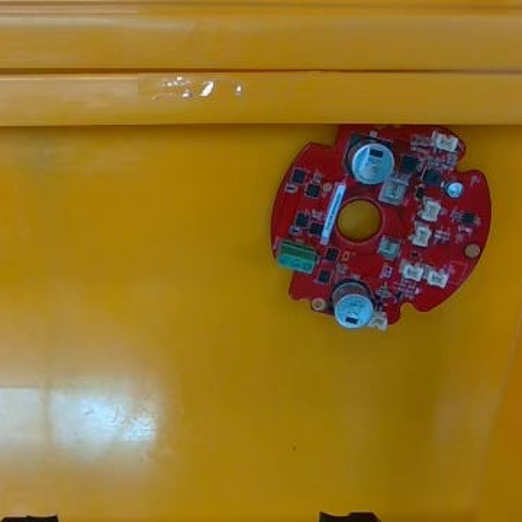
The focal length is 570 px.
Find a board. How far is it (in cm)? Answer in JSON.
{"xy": [322, 205], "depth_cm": 24.4}
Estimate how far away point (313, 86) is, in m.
0.17
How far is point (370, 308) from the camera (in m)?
0.24
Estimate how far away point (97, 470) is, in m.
0.31
